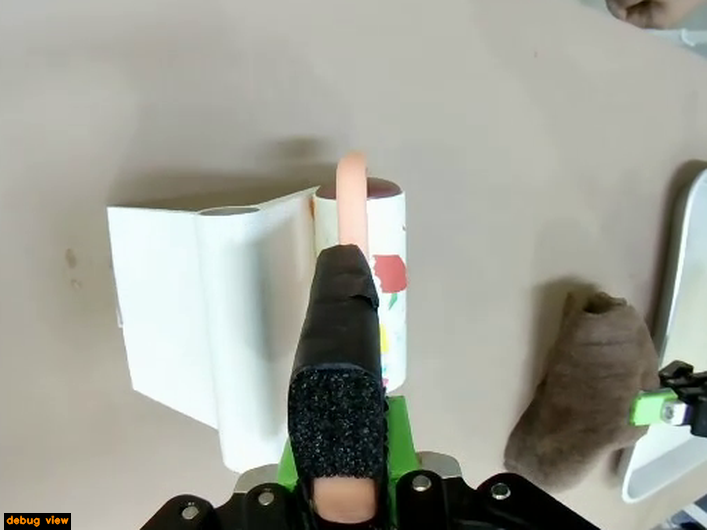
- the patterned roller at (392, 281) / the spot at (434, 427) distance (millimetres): 166
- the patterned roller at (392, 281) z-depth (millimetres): 237
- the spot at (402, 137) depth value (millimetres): 285
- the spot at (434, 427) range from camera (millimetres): 351
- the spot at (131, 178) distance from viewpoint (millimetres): 238
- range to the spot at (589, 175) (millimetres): 345
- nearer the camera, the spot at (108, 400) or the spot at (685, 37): spot at (108, 400)
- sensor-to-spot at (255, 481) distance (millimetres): 113
